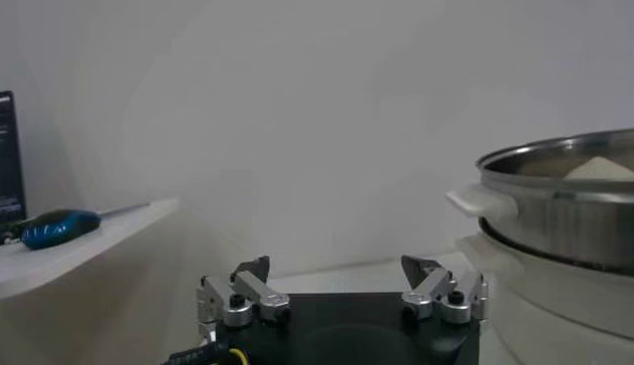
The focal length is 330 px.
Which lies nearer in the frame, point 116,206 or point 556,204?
point 556,204

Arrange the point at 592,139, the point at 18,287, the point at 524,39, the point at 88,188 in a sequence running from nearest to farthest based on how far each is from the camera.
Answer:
1. the point at 18,287
2. the point at 592,139
3. the point at 524,39
4. the point at 88,188

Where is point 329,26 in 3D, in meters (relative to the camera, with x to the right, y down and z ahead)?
(0.023, -0.285, 0.602)

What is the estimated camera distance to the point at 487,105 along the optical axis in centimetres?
61.2

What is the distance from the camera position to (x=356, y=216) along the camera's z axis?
2.165ft

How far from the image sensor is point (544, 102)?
604 mm

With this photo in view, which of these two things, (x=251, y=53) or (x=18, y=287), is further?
(x=251, y=53)

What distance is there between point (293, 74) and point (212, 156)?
224mm

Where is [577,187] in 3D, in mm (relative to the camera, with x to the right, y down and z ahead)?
(199, 3, 247)

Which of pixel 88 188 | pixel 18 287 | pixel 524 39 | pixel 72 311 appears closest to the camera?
pixel 18 287

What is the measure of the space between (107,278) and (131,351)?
17.9 centimetres

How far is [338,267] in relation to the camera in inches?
26.78

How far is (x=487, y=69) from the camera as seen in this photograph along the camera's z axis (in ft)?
1.970

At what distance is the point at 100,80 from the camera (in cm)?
63.8

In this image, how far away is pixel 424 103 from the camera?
2.023 feet

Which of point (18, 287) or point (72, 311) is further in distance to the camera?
point (72, 311)

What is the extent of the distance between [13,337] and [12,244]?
1.570 ft

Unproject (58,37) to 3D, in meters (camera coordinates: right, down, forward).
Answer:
(-0.494, -0.277, 0.629)

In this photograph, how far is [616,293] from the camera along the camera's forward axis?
24.3cm

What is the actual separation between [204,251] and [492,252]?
0.549 metres

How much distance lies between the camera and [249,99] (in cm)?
63.0

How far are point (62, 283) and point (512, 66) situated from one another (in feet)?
3.339

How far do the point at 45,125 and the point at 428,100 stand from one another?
0.756 metres
